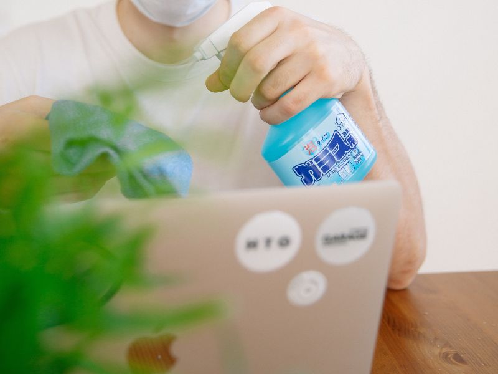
Let's figure out how wide the white round sticker at (268, 241) is. I need it in meters. Round it. Number only.
0.05
How far is the white round sticker at (268, 241) from where the picture was taken, in meters? Round it. Number only.
0.53
Could you tell me how far apart the green cleaning cloth at (120, 146) and the white round sticker at (268, 241) really are, in meters? Round it. Number only.
0.12
What's the depth to the green cleaning cloth at (120, 146), in meters? Round it. Number only.
0.55
